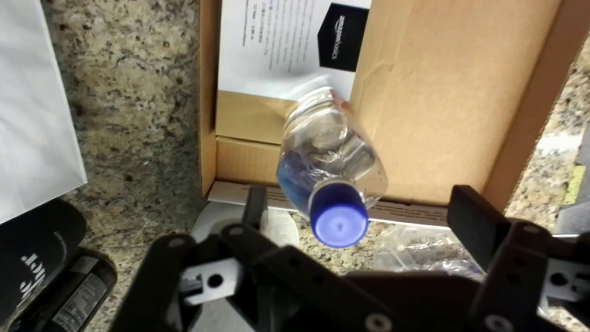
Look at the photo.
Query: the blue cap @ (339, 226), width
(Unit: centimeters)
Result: 2.9 centimetres
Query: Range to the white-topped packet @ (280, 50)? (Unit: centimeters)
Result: 30.8 centimetres
